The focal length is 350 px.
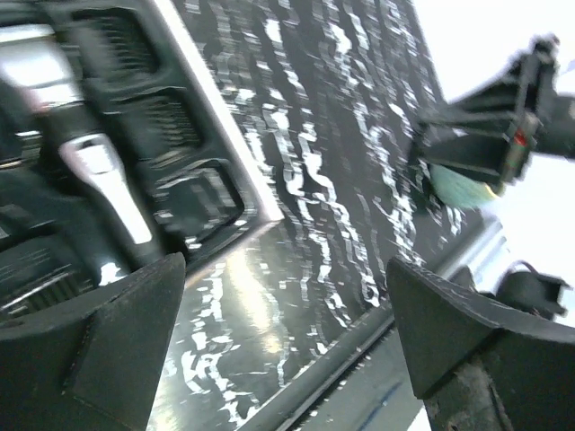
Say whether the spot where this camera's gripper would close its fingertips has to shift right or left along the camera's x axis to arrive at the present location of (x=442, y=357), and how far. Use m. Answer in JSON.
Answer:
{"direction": "right", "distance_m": 0.045}

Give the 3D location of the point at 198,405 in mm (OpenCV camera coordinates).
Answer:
(-75, 154, 286)

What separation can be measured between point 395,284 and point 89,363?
106 millimetres

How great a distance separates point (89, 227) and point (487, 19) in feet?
2.44

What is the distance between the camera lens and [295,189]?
0.39 metres

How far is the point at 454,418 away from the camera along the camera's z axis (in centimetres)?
9.0

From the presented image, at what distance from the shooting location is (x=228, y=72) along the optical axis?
0.36 metres

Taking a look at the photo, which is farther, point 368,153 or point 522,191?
point 522,191

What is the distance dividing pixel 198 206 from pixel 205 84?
0.09 meters

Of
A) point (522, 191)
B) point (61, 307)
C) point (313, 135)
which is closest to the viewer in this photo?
point (61, 307)

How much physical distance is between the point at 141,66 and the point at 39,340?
234 millimetres

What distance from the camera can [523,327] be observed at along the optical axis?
2.89 inches

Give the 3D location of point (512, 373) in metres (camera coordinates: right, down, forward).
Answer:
(0.043, 0.030, 0.067)

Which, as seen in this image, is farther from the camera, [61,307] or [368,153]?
[368,153]

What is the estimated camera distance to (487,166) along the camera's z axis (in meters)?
0.34

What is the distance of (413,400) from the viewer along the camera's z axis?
17.98 inches

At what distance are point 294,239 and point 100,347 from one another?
298 mm

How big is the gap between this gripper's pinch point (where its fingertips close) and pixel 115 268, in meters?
0.13

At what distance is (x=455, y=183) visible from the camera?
21.10 inches

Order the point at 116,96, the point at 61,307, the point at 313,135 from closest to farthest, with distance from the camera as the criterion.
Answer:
the point at 61,307, the point at 116,96, the point at 313,135

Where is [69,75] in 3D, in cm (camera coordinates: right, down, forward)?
(-14.1, -9.2, 22.2)

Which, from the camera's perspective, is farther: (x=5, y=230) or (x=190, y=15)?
(x=190, y=15)

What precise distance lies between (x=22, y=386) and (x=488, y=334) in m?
0.09

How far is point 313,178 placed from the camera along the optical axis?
409 mm

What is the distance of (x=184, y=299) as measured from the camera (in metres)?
0.29

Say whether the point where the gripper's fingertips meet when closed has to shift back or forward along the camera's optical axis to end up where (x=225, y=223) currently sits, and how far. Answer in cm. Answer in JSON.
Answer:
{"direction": "forward", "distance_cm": 12.6}

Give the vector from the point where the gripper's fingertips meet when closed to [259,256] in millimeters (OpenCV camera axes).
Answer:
(-27, 18, 197)
